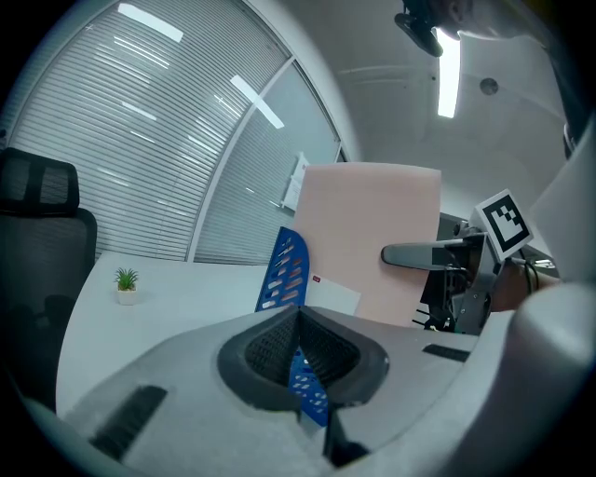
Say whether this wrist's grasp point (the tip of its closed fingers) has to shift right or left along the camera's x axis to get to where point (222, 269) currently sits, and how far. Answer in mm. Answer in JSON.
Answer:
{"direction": "left", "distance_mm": 425}

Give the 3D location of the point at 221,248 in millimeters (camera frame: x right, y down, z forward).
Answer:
(-463, 65, 785)

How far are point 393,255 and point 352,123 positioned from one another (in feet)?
7.855

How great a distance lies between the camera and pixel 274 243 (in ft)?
3.723

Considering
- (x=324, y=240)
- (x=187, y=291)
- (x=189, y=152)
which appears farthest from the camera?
(x=189, y=152)

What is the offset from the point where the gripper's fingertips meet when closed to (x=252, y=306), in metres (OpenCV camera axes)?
(-0.178, 0.209, 0.375)

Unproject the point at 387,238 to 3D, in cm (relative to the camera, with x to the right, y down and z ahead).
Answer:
(11.9, 0.2, 16.8)

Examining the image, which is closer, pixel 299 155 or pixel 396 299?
pixel 396 299

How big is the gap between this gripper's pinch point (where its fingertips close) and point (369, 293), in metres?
0.113

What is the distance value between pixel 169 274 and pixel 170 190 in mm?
372

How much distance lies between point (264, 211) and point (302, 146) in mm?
659

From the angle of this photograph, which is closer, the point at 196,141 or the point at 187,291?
the point at 187,291

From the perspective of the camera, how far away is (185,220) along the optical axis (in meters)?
0.586

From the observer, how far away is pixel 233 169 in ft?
2.333

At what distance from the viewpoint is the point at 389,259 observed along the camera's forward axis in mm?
154

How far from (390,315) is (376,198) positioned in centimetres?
16.4

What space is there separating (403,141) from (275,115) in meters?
2.751

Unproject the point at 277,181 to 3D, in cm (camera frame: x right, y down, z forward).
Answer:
(-14.8, -41.6, 99.0)

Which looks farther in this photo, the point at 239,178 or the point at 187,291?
the point at 239,178

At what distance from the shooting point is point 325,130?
4.157 ft

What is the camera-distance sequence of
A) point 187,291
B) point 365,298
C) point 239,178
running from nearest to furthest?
point 365,298 < point 187,291 < point 239,178

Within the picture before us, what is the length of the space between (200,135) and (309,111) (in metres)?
0.999

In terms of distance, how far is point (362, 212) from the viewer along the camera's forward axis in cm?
19.6

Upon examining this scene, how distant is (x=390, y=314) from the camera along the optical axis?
0.154m

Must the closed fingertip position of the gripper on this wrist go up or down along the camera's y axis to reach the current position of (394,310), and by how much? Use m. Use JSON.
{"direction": "down", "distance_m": 0.043}

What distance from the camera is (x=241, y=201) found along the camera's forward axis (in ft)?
2.676

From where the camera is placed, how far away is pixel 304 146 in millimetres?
1102
